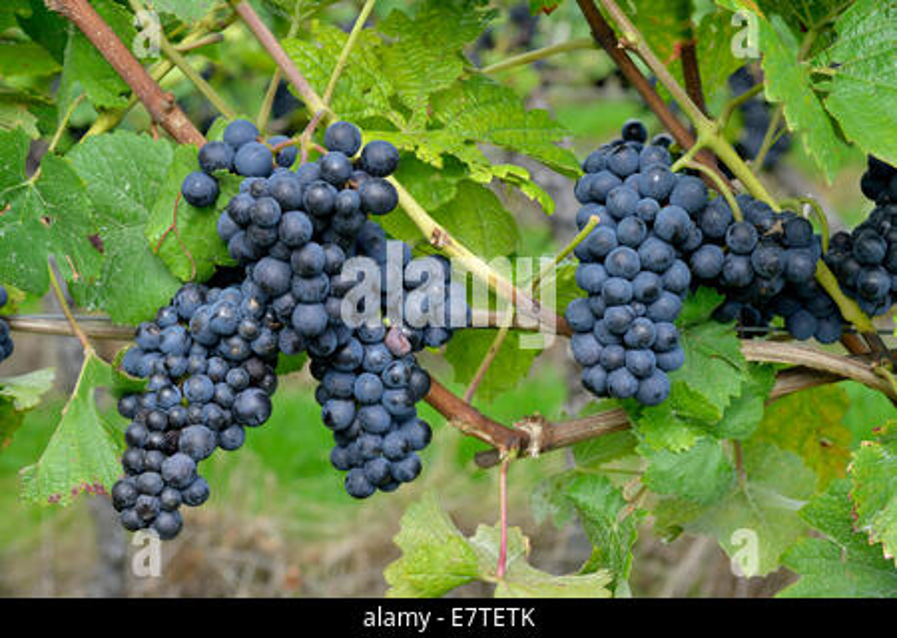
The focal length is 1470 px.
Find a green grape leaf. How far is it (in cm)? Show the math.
Position in the image: (471, 561)
Endpoints: (395, 543), (608, 593)
Size in the image = sqrt((608 - 395)^2 + (593 - 543)^2) = 219 px
Real size: about 9.1 cm
Distance = focal length * real size / size in the image = 1470 * 9.1 / 219 = 61.1 cm
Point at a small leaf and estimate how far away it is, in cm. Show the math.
Position in the image: (124, 222)
Endpoints: (120, 132), (132, 323)
Size in the image = sqrt((132 - 120)^2 + (323 - 132)^2) = 191 px
Real size: about 8.1 cm
Distance = focal length * real size / size in the image = 1470 * 8.1 / 191 = 62.3 cm
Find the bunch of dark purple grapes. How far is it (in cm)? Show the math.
Position in the image: (276, 319)
Endpoints: (172, 535), (367, 144)
Size in the image = sqrt((367 - 172)^2 + (535 - 144)^2) = 437 px
Real size: about 17.3 cm
Distance = focal length * real size / size in the image = 1470 * 17.3 / 437 = 58.2 cm
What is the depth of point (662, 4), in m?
0.716
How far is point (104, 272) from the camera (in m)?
0.623
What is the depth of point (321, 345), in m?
0.570
